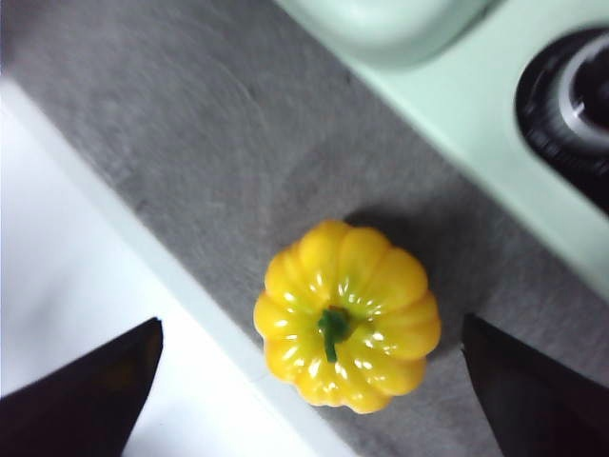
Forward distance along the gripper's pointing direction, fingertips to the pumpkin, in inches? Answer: Roughly 1.9 inches ahead of the tips.
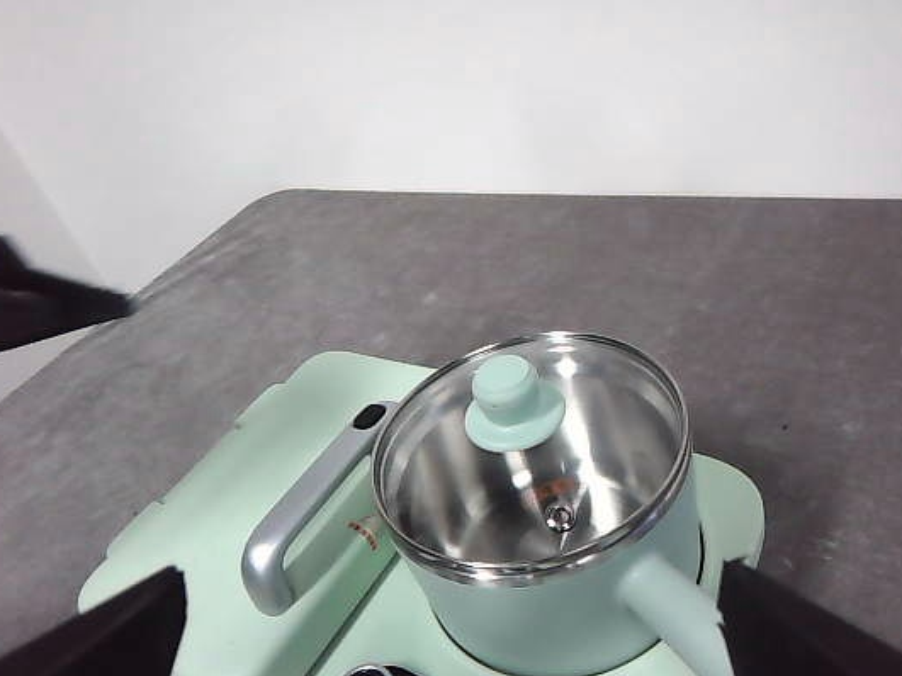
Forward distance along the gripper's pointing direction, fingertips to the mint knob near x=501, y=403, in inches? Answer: Roughly 8.6 inches ahead of the tips.
